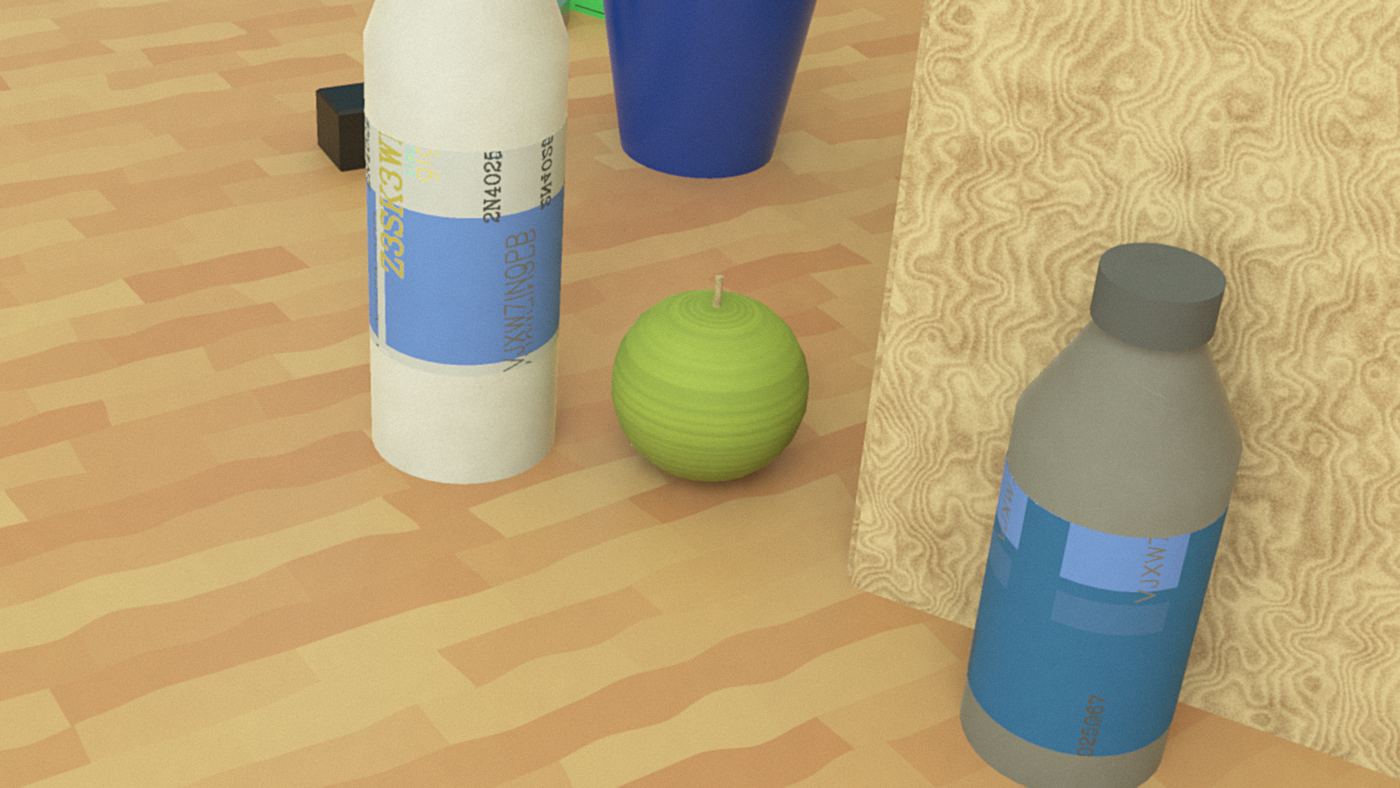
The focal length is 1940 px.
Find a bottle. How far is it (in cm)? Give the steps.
Location: (1105, 533)
Opposite edges: (999, 496), (1219, 540)
Size in pixels = sqrt((1219 - 999)^2 + (540 - 496)^2) = 224 px
True size ≈ 5.5 cm
Depth = focal length * true size / size in pixels = 1940 * 5.5 / 224 = 47.6 cm
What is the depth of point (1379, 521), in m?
0.496
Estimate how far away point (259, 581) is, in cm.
56.6
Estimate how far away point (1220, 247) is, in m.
0.482
